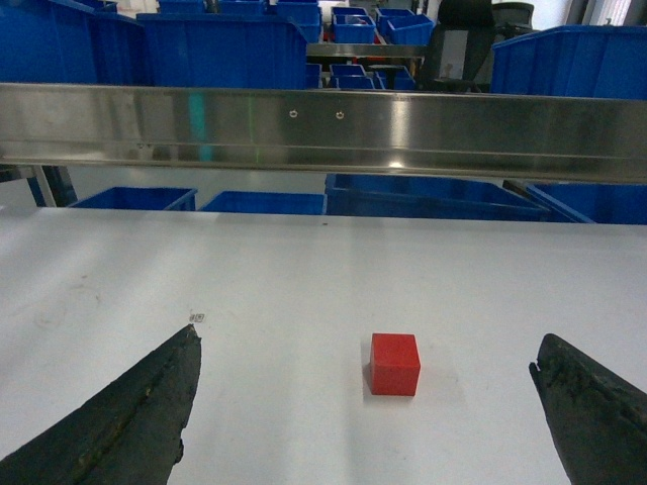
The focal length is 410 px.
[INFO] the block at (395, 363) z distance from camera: 31 cm
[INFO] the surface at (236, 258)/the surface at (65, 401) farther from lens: the surface at (236, 258)
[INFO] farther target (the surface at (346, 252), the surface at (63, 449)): the surface at (346, 252)
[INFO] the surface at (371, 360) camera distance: 34 cm
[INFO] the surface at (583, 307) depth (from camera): 44 cm
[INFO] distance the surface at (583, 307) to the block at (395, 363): 26 cm
